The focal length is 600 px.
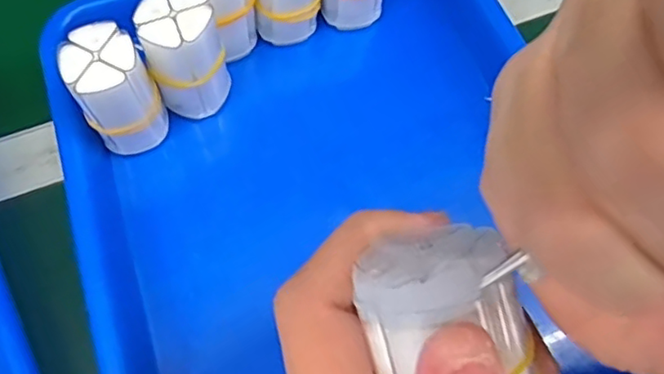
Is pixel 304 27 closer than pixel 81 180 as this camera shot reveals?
No

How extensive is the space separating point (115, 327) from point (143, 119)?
98 millimetres

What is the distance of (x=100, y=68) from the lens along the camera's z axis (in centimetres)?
25.5

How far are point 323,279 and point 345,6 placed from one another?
0.230 m

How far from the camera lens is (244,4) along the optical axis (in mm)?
309

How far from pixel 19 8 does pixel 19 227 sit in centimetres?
51.0

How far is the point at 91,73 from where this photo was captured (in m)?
0.254

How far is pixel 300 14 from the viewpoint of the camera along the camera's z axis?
326 mm

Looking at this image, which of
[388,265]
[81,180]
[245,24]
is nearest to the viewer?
[388,265]

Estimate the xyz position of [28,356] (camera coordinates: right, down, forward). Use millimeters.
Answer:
(-138, 76, 269)

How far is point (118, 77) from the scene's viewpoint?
0.835 feet

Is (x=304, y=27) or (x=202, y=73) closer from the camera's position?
(x=202, y=73)

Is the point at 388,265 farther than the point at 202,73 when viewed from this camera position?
No

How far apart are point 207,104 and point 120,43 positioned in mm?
66

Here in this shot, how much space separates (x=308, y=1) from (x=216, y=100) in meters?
0.074

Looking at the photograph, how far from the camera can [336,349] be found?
13.9 centimetres

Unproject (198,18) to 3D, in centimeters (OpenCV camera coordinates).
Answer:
(-6.2, -7.8, 26.8)

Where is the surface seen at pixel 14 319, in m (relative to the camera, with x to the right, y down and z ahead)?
(-0.147, 0.061, 0.273)

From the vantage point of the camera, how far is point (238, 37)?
0.326m

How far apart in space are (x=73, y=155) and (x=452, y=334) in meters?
0.229

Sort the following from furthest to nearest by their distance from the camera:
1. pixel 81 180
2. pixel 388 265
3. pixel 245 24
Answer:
pixel 245 24 > pixel 81 180 > pixel 388 265

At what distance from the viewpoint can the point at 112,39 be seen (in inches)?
10.25

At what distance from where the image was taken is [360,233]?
153mm
